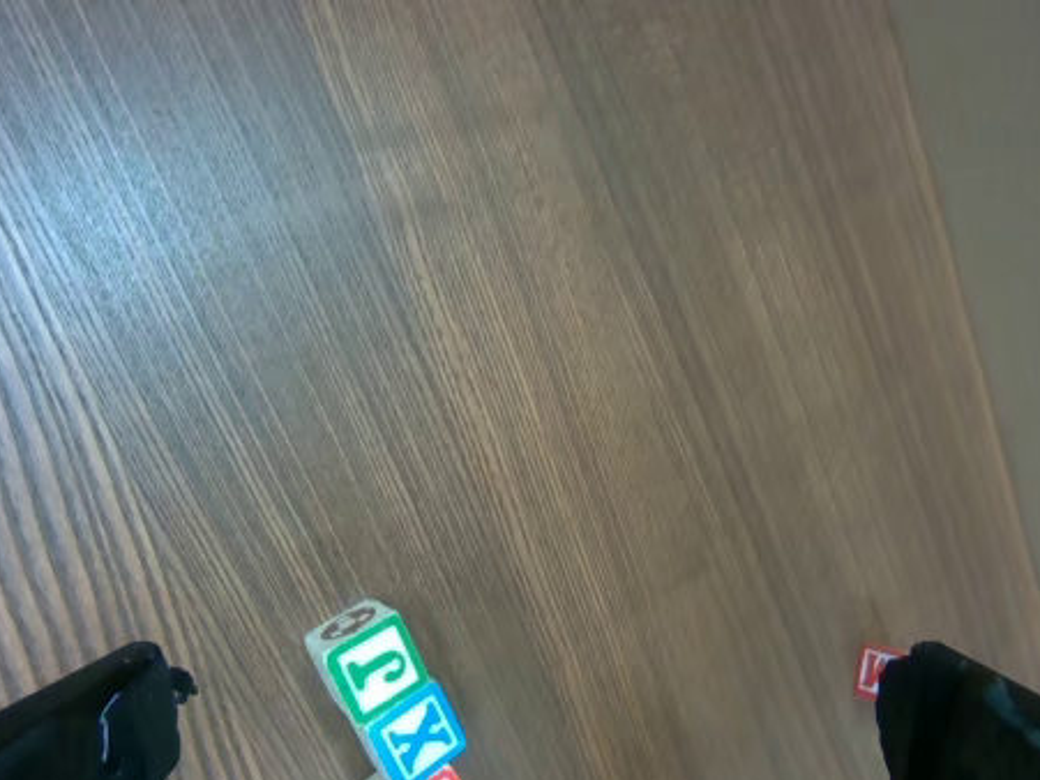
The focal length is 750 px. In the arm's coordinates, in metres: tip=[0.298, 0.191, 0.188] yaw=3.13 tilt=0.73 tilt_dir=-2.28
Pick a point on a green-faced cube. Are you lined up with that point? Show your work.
Green-faced cube: pixel (363, 649)
Where the gripper would land, going straight down: (258, 547)
Error right in the picture ≈ 0.031 m
Error up in the picture ≈ -0.034 m
Picture right, in the arm's axes = (cos(yaw), sin(yaw)) = (cos(3.13), sin(3.13)) = (-1.000, 0.012)
Picture up, in the arm's axes = (-sin(yaw), cos(yaw)) = (-0.012, -1.000)
Move = error right × picture right + error up × picture up = 0.031 × (-1.000, 0.012) + (-0.034) × (-0.012, -1.000) = (-0.031, 0.034) m
New position = tip + move = (0.298, 0.191) + (-0.031, 0.034) = (0.267, 0.225) m
Distance to move = √((-0.031)² + 0.034²) = 0.046 m
Lined up (within 0.02 m)? 0.046 ≥ 0.02, so no
